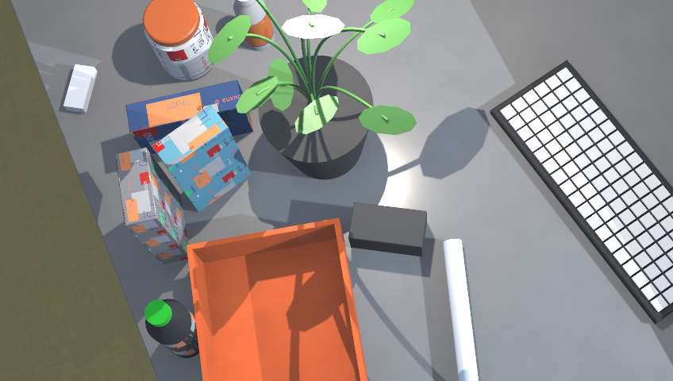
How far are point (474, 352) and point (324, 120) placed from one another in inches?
14.60

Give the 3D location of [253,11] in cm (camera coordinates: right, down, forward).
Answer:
(-11.2, -24.1, 145.8)

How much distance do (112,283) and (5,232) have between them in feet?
0.924

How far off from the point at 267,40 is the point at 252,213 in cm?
37.4

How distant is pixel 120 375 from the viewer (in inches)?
91.36

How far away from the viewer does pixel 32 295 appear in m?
2.392

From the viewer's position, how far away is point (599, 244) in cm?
141.8

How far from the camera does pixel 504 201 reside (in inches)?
57.54

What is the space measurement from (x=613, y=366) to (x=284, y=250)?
0.455 metres

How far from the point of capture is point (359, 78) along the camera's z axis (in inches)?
54.73

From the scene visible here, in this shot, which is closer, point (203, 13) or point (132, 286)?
point (132, 286)

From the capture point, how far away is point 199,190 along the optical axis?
1.433m

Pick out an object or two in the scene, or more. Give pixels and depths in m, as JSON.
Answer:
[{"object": "block", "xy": [80, 88], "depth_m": 1.550}]

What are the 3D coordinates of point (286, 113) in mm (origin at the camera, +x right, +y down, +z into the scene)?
(-63, -98, 1383)

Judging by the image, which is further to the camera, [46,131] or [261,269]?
[46,131]

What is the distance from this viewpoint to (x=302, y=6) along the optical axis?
1578 millimetres

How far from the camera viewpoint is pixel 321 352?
4.648ft

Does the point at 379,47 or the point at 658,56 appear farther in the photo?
the point at 658,56
